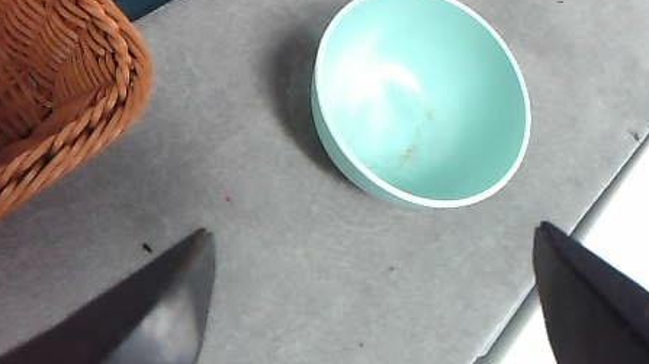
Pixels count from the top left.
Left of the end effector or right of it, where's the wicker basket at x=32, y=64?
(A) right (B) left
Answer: (B) left
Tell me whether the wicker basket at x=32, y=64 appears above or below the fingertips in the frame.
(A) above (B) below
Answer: (A) above
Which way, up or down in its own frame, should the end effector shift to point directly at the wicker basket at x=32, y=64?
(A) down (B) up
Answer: (A) down
